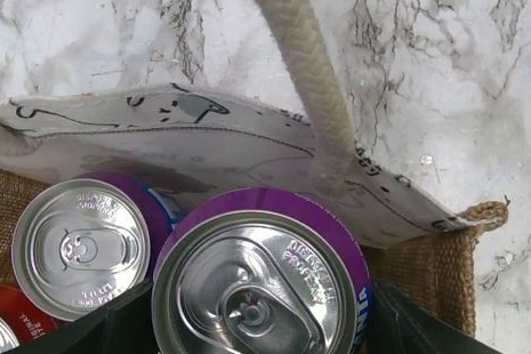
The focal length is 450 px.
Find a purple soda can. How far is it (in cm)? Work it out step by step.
Position in the image: (262, 297)
Edges: (153, 300), (369, 300)
Size in pixels = 369 − 153 = 216 px
Physical size ≈ 5.7 cm
Depth = focal length × physical size ÷ size in pixels = 450 × 5.7 ÷ 216 = 11.9 cm
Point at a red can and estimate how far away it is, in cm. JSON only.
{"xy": [8, 302], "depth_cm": 17.4}
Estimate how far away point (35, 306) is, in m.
0.177
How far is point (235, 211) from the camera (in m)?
0.114
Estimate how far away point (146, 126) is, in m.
0.152
